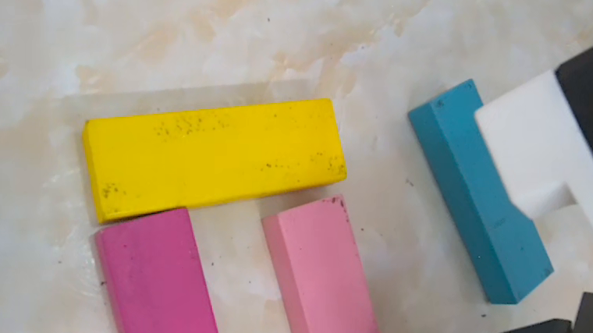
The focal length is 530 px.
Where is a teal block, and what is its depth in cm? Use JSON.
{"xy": [476, 201], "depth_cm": 21.9}
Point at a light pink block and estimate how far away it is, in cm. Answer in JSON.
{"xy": [321, 288], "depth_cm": 18.5}
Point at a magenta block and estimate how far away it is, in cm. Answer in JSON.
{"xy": [163, 316], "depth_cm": 16.2}
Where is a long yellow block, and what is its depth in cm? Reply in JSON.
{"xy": [214, 157], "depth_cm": 17.3}
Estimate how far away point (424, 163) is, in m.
0.229
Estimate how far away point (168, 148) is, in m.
0.168
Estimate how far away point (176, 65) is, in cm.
18.8
